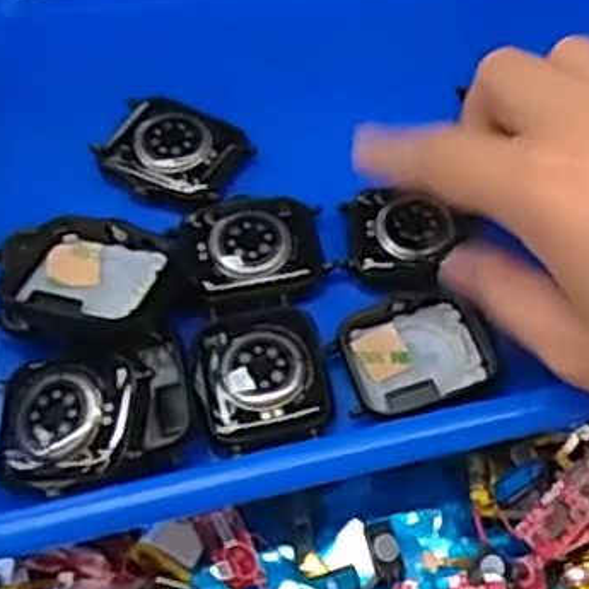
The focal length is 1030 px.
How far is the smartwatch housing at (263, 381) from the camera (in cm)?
29.6
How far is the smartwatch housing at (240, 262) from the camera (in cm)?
32.0
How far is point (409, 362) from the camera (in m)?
0.302
